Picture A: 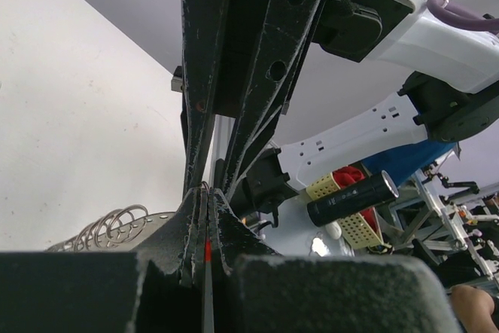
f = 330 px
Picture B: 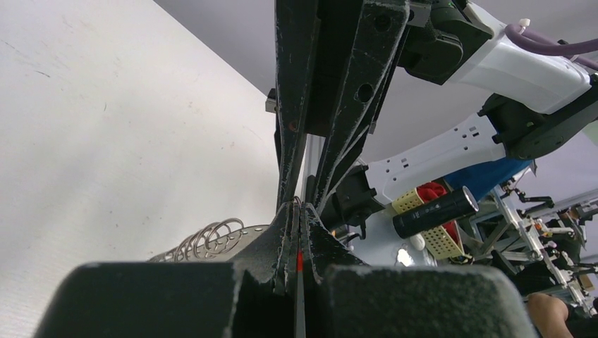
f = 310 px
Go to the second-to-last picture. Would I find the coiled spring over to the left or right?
left
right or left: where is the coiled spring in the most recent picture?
left
